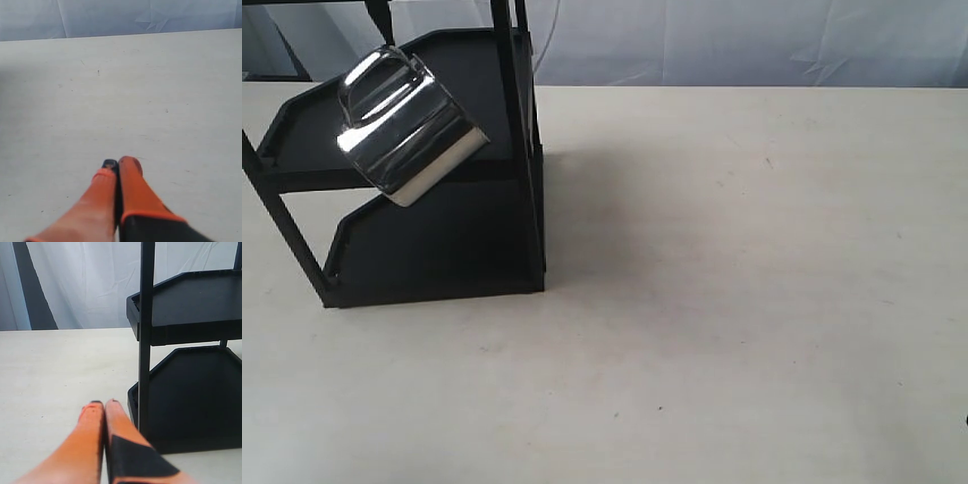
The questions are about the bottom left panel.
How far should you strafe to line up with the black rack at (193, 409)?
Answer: right 14.1cm
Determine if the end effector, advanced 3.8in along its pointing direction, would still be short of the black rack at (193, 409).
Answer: yes
